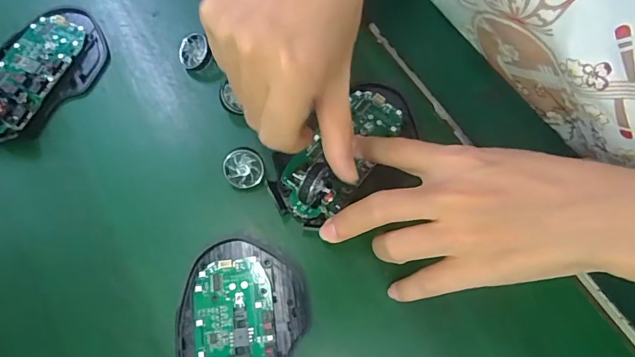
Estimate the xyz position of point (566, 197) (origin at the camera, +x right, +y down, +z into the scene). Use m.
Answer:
(0.114, 0.009, 0.198)

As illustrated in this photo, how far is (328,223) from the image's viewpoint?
0.825 ft

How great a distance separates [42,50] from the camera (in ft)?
1.006

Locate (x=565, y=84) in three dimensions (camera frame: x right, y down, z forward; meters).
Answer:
(0.139, -0.053, 0.241)

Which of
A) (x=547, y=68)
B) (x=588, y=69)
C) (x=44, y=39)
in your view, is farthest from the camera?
(x=44, y=39)

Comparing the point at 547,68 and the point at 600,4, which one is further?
the point at 547,68

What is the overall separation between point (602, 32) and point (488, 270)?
0.127 meters

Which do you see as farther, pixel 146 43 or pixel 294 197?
pixel 146 43

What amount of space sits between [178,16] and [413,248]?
0.253 meters

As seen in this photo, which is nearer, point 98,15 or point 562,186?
point 562,186

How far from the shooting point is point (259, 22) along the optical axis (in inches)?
7.56

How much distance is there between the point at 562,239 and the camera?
0.639ft

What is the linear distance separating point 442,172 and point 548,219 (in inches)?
2.09

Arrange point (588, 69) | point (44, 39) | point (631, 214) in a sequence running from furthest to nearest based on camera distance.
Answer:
point (44, 39) > point (588, 69) > point (631, 214)

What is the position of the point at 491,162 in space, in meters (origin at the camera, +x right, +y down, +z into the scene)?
(0.087, -0.008, 0.215)

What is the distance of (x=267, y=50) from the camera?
7.40 inches

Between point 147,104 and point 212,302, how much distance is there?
149mm

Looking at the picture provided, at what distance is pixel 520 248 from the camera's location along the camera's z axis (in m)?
0.203

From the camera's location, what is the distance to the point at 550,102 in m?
0.277

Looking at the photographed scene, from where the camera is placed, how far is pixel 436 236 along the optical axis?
0.214 metres

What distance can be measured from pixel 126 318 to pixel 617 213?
261 mm

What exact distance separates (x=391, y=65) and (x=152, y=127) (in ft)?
0.629

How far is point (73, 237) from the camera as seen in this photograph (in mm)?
274
